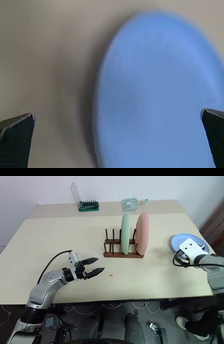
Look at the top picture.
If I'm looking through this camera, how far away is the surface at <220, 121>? Maybe 0.091 m.
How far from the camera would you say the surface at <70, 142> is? 0.151 m, roughly.
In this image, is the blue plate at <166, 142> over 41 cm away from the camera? No.
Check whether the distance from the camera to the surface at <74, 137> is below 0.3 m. Yes.
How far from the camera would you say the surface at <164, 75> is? About 0.226 m.
